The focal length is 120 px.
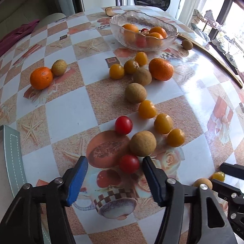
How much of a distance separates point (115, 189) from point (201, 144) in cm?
12.7

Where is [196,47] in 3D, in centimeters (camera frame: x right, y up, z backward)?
(19.8, 19.6, -20.8)

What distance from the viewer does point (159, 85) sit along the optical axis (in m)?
0.159

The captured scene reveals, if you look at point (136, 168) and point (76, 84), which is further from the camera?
point (76, 84)

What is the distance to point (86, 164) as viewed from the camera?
0.360 ft

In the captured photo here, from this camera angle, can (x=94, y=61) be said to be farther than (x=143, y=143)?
Yes

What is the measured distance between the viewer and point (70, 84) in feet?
0.509

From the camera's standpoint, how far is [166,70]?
13.7cm

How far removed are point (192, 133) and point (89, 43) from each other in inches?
9.63

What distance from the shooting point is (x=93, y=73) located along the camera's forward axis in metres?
0.163

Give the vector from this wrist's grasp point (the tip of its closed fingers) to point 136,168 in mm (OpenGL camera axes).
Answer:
(24, -6, 18)

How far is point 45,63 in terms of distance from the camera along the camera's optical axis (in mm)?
174

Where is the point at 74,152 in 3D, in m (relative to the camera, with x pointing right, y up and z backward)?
(-0.055, -0.036, -0.124)

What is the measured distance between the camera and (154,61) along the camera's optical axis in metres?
0.139

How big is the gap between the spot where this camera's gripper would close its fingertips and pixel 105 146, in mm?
17

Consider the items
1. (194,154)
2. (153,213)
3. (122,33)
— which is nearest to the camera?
(153,213)

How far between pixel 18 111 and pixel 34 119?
50 millimetres

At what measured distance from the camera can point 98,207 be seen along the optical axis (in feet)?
0.342

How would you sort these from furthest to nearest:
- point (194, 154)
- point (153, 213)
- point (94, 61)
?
point (94, 61) > point (194, 154) > point (153, 213)

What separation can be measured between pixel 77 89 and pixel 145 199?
17.0 centimetres

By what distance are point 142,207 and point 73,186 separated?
8.8cm

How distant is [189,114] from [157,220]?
5.79 inches

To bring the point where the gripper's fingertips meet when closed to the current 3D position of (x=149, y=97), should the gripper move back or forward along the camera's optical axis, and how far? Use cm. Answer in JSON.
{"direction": "forward", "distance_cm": 2.3}

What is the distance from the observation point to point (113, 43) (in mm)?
191

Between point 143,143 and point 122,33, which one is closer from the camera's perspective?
point 143,143

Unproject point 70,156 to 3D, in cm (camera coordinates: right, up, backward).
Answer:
(-6.0, -4.0, -12.2)

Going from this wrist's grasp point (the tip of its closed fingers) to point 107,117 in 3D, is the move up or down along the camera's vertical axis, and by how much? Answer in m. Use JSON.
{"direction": "up", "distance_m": 0.047}
